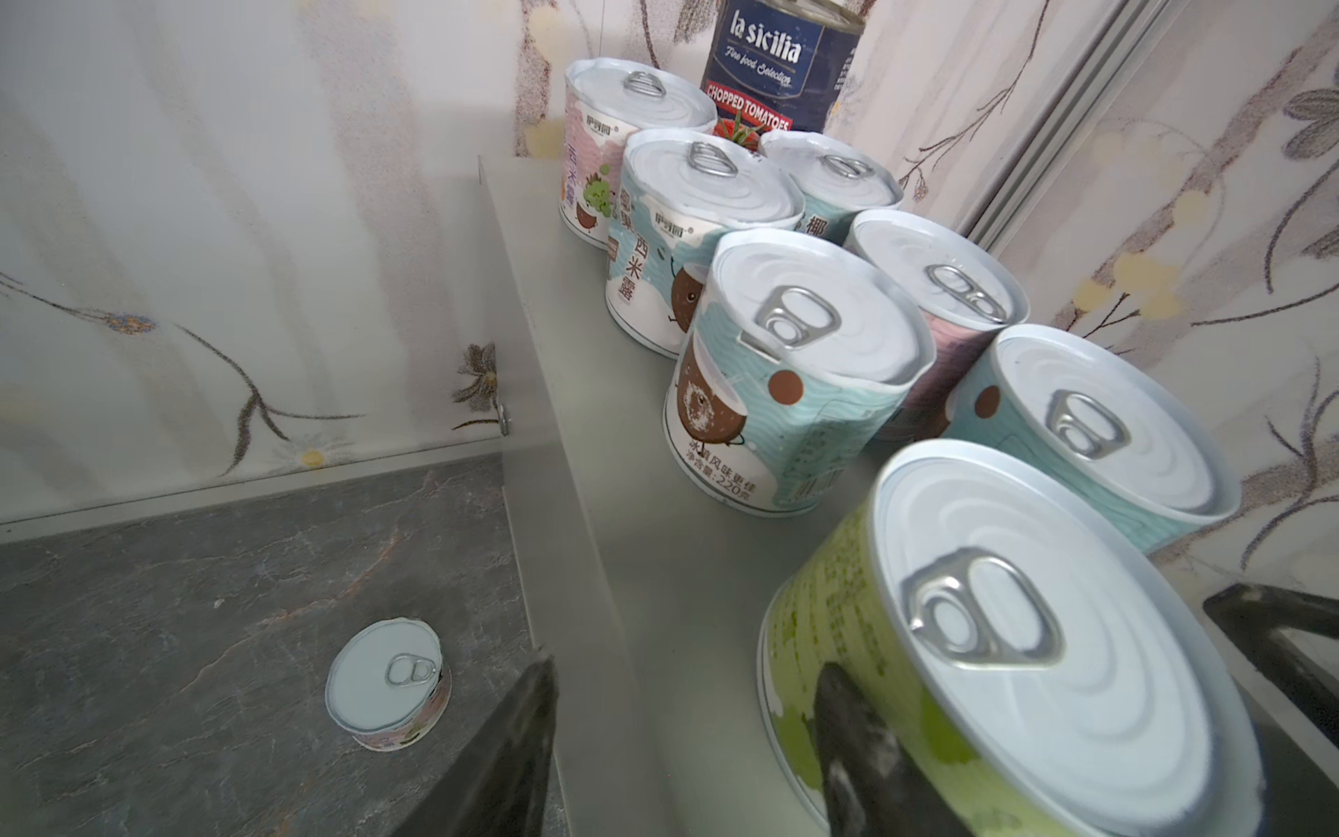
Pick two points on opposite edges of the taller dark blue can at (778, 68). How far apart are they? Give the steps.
Real size ≈ 7.2 cm
Opposite edges: (706, 68), (846, 68)
Apparent size = 846 − 706 = 140 px
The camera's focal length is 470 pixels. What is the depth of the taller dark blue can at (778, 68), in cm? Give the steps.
Distance from the camera = focal length × real size ÷ apparent size = 470 × 7.2 ÷ 140 = 24.2 cm
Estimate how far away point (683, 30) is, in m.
0.383
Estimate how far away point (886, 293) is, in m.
0.165
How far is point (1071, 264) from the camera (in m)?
0.628
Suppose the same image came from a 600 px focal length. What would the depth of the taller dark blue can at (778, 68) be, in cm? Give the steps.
Distance from the camera = focal length × real size ÷ apparent size = 600 × 7.2 ÷ 140 = 30.9 cm
